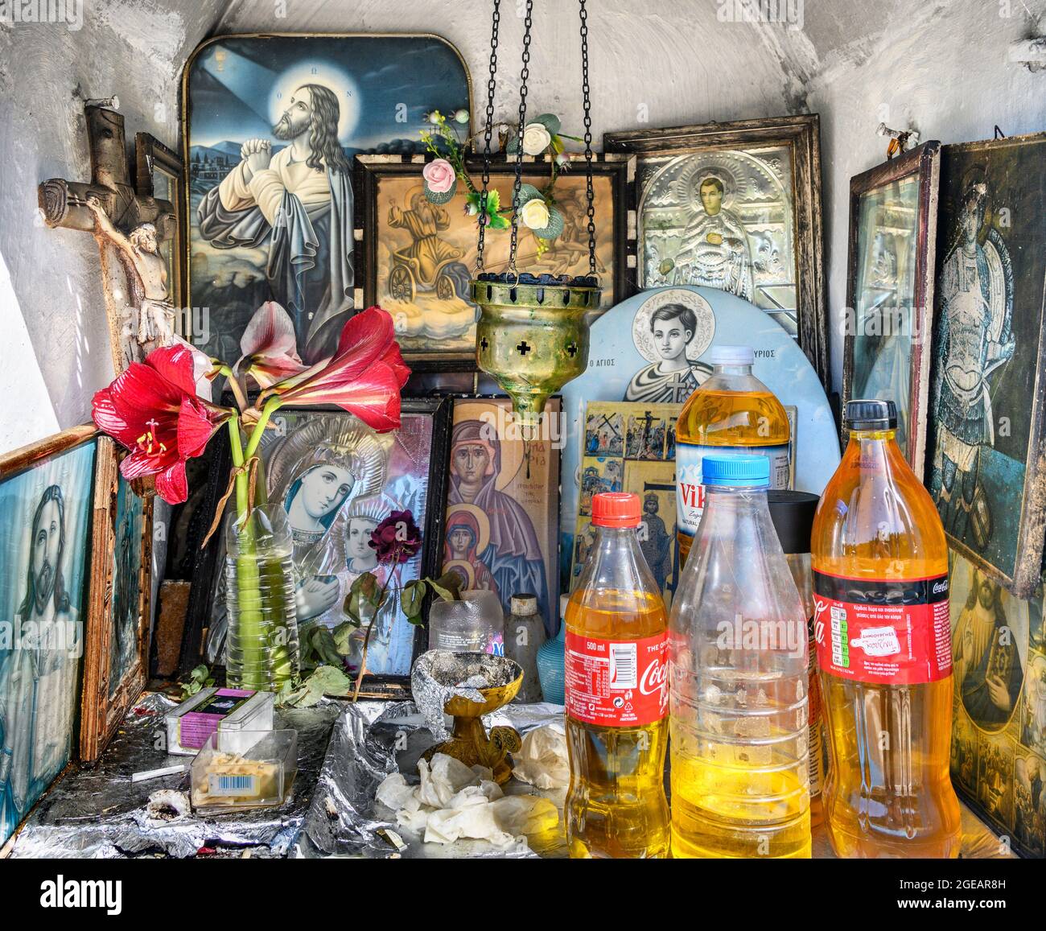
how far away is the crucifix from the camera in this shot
117cm, roughly.
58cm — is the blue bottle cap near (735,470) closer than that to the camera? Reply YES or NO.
NO
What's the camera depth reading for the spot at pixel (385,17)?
Roughly 136cm from the viewpoint.
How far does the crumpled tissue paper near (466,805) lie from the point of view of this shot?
99cm.
